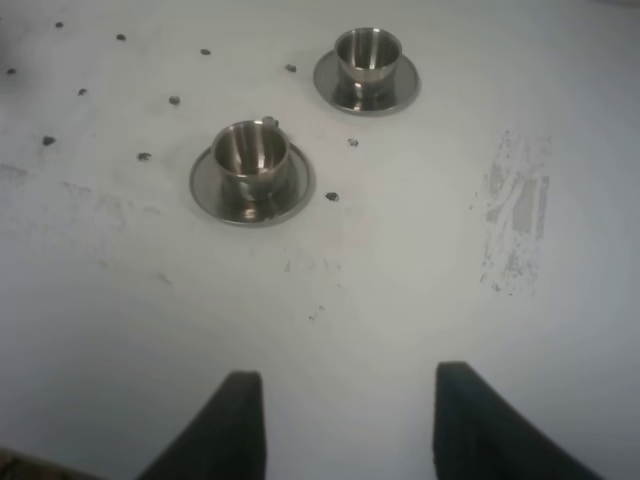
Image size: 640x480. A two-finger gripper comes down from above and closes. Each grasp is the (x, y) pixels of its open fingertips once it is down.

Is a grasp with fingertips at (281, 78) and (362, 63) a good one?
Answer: No

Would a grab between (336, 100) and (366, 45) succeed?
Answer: Yes

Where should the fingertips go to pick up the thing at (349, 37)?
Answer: [[321, 72], [410, 77]]

